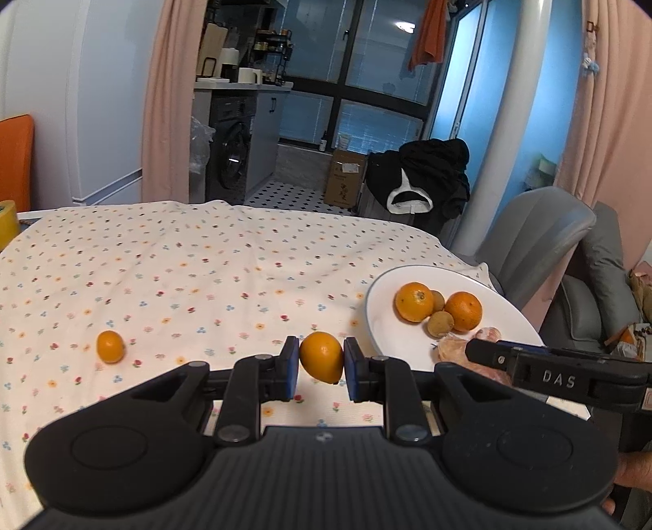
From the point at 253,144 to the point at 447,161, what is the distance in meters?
1.467

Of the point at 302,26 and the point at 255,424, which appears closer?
the point at 255,424

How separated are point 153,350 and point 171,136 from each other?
1099 mm

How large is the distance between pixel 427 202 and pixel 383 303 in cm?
94.3

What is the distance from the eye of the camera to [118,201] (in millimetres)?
882

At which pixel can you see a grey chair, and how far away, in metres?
(538, 232), 0.899 metres

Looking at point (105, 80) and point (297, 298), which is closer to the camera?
point (297, 298)

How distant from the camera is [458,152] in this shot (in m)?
1.121

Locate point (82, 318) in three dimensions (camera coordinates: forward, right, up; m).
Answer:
(0.213, -0.223, -0.042)

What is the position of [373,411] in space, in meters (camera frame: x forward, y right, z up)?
(0.215, 0.038, -0.106)

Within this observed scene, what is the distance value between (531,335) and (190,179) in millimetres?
1487

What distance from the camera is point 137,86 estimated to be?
75.0 centimetres

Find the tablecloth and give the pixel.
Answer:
(183, 269)

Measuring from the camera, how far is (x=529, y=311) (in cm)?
105.6

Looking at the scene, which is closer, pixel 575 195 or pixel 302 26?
pixel 575 195

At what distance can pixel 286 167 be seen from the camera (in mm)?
2689

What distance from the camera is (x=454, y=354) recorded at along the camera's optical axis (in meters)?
0.249

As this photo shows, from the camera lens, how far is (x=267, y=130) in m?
2.214

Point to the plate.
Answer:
[377,318]

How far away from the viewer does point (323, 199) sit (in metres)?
2.550
